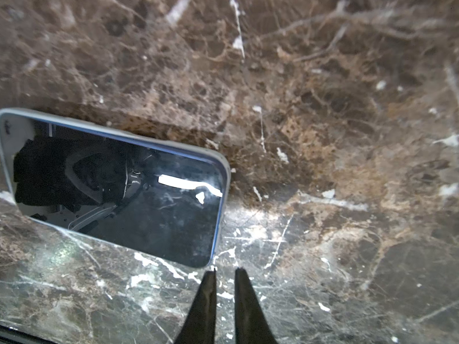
**Measure the phone at (132, 190) for me, longest side. Report lengths in centimeters.**
15.0 cm

**Guess how far the phone at (132, 190) is from the lens. Report lengths in centimeters.**
12.1 cm

